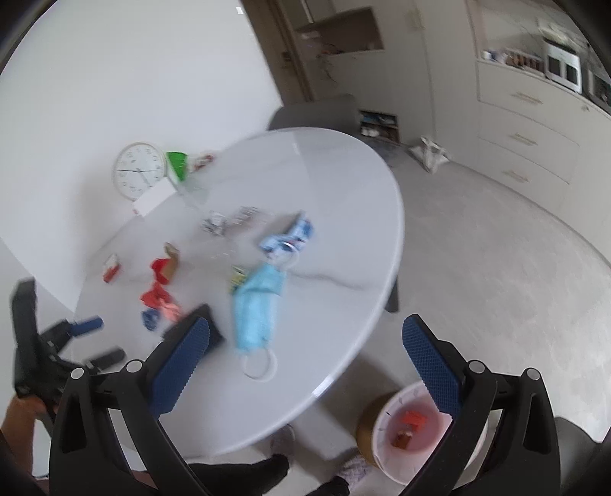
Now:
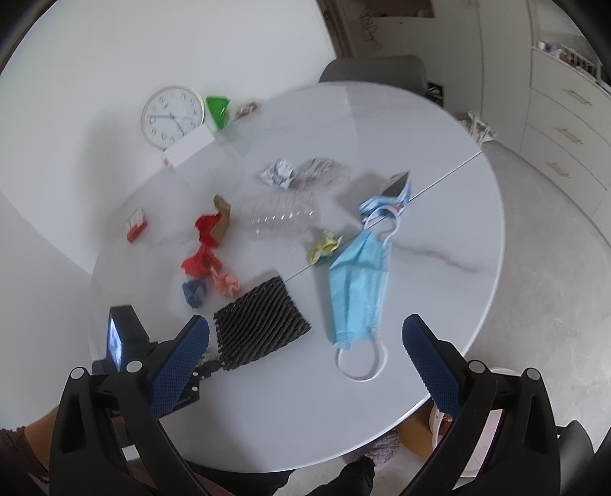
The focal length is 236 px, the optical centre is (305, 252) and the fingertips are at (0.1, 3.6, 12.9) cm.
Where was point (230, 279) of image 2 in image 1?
[174, 307]
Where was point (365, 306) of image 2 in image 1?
[260, 322]
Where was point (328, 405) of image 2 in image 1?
[234, 399]
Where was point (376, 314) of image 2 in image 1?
[269, 328]
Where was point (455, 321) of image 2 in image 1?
[337, 333]
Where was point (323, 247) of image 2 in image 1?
[236, 279]
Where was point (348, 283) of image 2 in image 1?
[247, 305]
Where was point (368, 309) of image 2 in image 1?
[263, 324]
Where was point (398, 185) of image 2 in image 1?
[291, 224]
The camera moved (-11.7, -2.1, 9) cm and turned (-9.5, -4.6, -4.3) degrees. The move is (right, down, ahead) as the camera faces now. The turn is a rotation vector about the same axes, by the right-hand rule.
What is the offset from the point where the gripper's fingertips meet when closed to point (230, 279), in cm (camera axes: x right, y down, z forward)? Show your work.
Match in image 1: (174, 307)
Lens distortion: too large to triangulate
Depth: about 35.4 cm
Right of the camera: about -11.6 cm
Down from the camera: about 4.2 cm
From the fingertips = (right, down, depth) - fingertips = (-11.6, 4.2, 35.4) - (0.1, 3.6, 12.9) = (-11.7, 0.6, 22.5) cm
Between the fingers? no
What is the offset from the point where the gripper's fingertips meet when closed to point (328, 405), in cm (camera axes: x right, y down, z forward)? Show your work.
Match in image 1: (234, 399)
Lens distortion: too large to triangulate
Depth: about 23.0 cm
Right of the camera: about 2.7 cm
Down from the camera: about 17.7 cm
From the fingertips = (right, down, depth) - fingertips = (2.7, 17.7, 23.0) - (0.1, 3.6, 12.9) = (2.6, 14.1, 10.1) cm
Between the fingers? no
